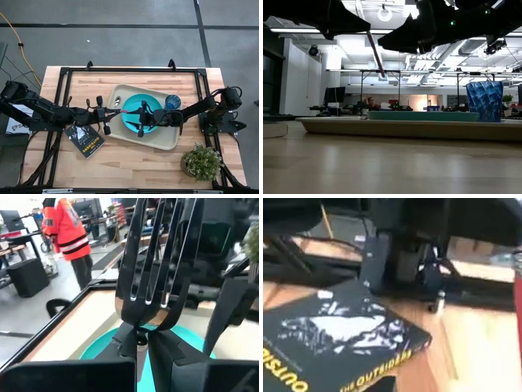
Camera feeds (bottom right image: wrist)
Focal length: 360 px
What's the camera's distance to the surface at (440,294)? around 50.7 centimeters
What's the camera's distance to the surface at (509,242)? around 13.6 centimeters
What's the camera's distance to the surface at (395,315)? around 44.5 centimeters
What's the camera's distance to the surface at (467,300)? around 52.9 centimeters
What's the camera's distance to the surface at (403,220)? around 16.5 centimeters
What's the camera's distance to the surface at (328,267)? around 52.1 centimeters
